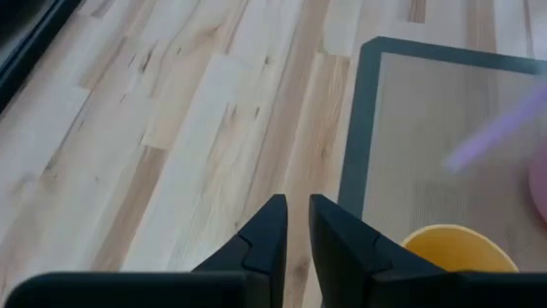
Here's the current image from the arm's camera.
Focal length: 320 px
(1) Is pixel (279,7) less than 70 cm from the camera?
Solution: yes
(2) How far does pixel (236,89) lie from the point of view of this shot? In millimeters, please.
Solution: 393
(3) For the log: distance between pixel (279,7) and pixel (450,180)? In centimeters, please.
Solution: 31.9
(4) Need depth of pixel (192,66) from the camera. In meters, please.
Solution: 0.411
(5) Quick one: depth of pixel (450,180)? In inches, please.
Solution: 13.1
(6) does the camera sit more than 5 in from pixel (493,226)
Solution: yes
